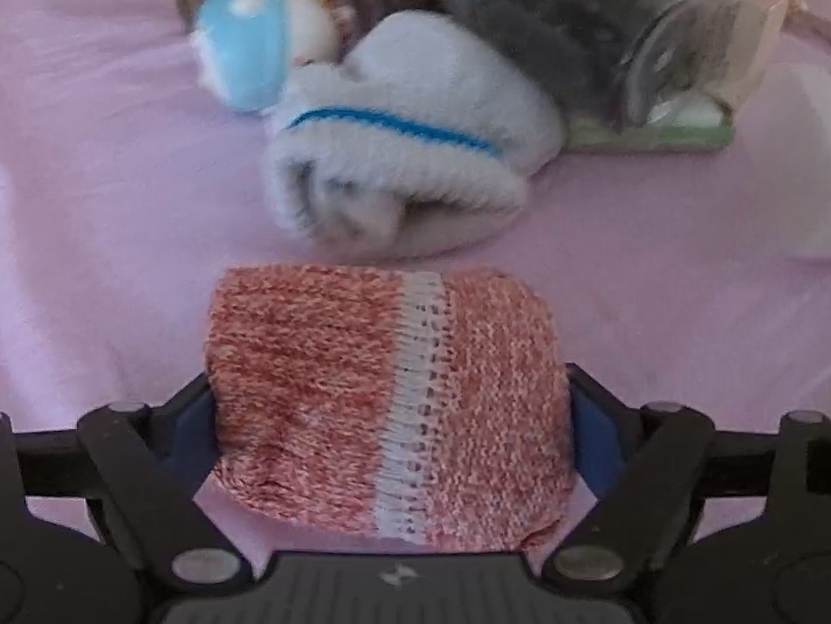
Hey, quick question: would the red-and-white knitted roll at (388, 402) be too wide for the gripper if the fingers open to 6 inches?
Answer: No.
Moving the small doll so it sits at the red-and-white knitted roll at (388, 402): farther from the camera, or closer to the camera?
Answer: closer
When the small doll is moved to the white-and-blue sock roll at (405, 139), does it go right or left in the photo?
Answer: right
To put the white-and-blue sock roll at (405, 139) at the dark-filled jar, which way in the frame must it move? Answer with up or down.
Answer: up
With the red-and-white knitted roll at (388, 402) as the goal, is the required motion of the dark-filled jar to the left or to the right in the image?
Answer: left
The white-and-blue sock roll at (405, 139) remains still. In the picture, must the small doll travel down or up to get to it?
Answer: down
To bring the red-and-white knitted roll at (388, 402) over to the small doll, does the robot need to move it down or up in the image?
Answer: up
